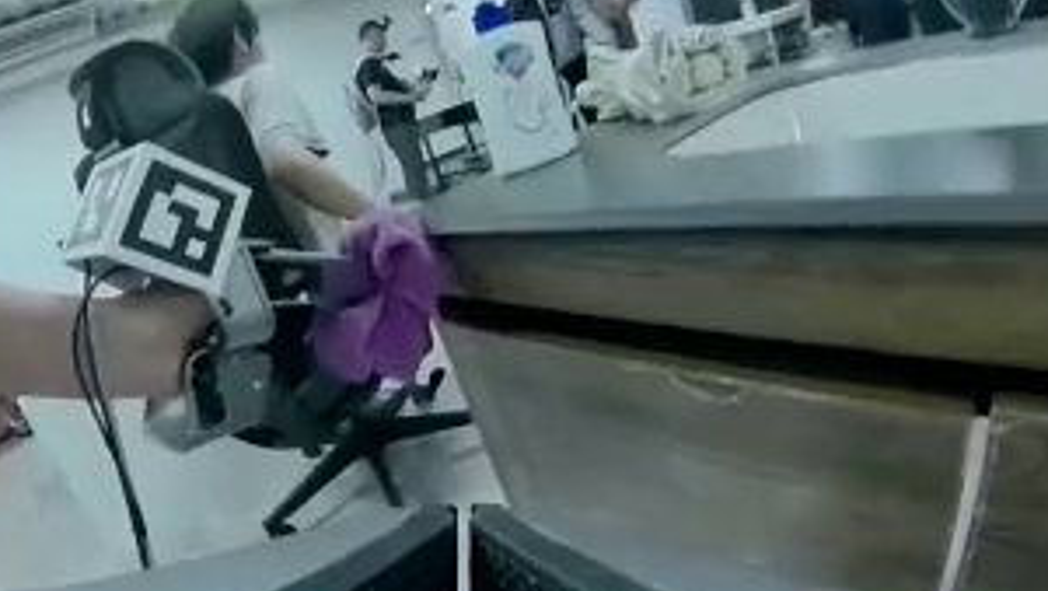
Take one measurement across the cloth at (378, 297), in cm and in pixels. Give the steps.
Physical span ≈ 13.1 cm
Endpoints: (362, 382), (396, 210)
Apparent span = sqrt((396 - 362)^2 + (382 - 210)^2) = 175 px
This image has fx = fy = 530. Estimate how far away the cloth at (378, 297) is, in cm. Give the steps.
Depth = focal length * physical span / apparent span = 530 * 13.1 / 175 = 39.7 cm
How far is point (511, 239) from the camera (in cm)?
33.7
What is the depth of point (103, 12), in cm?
362.2
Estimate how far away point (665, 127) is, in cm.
41.1
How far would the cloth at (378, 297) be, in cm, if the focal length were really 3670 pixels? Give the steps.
Depth = focal length * physical span / apparent span = 3670 * 13.1 / 175 = 274.7 cm
